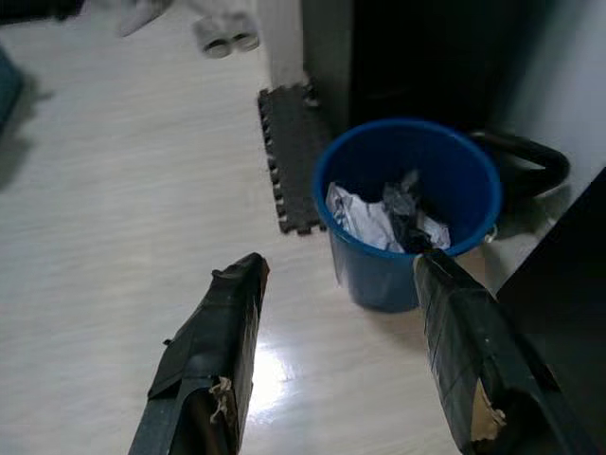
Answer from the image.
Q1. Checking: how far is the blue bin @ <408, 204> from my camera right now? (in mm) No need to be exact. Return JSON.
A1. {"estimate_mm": 708}

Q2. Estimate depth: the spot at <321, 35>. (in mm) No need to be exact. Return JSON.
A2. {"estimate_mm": 847}

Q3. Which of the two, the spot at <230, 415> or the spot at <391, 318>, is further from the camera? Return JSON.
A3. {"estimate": "spot at <391, 318>"}

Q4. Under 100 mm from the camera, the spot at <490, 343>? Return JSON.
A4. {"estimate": true}

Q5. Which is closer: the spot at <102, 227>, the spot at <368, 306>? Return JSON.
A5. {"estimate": "spot at <368, 306>"}

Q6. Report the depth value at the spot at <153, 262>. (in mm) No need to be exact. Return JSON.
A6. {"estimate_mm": 872}

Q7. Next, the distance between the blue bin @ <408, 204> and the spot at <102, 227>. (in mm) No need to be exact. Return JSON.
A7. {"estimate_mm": 723}

